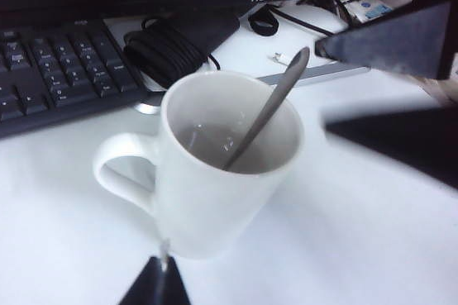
Along the gripper's pointing direction, would the keyboard at [20, 81] lie beyond a 400 millimeters advance?
A. No
B. Yes
A
Where does the keyboard at [20, 81] sit, left or right, with respect to the gripper?
A. right
B. left
B
